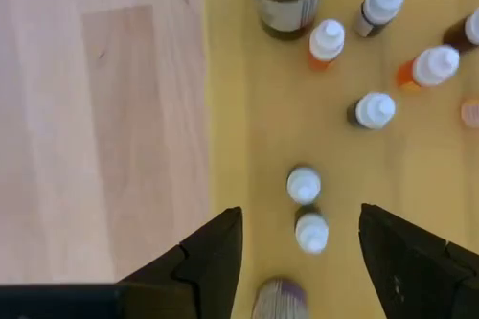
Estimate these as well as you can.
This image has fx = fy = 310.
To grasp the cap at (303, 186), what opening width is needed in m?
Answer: Approx. 0.017 m
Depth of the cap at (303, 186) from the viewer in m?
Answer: Approx. 0.156 m
